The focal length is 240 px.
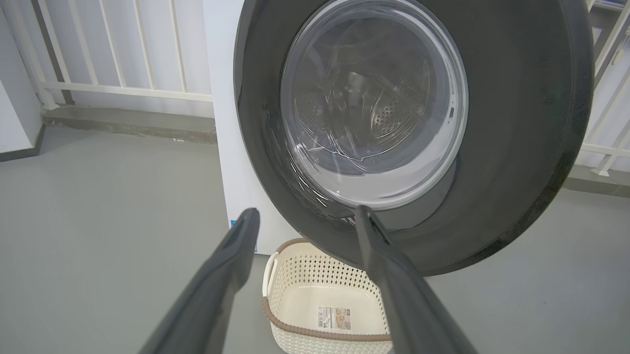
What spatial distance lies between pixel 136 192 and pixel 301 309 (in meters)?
0.716

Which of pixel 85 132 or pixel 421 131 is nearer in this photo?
pixel 421 131

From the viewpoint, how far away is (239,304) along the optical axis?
54.1cm

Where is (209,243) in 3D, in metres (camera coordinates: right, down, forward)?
(-0.298, 0.203, 0.687)

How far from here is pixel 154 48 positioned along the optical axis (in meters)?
1.073

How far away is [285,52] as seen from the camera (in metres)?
0.410

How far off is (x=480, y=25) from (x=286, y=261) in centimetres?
56.6

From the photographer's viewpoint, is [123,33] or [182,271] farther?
[123,33]

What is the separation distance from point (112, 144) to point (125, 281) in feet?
2.974

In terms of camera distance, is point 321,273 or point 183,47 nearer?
point 321,273

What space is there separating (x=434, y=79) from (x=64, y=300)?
893 mm

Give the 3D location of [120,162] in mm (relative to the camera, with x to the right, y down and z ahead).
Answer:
(-836, -45, 1019)

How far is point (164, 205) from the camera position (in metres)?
0.807

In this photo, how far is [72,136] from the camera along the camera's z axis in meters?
1.200

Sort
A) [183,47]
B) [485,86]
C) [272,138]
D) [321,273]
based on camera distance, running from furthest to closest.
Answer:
1. [183,47]
2. [321,273]
3. [272,138]
4. [485,86]

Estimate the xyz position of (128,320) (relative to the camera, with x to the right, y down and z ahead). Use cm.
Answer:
(-38.8, 30.9, 48.5)

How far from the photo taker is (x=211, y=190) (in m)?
0.903

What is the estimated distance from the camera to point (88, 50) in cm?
110.5

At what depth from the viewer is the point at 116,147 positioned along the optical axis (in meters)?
1.135

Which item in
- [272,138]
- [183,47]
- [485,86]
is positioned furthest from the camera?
[183,47]

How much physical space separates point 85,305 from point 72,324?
0.043 m

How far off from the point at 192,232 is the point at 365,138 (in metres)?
0.583

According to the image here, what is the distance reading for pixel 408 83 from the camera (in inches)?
17.20
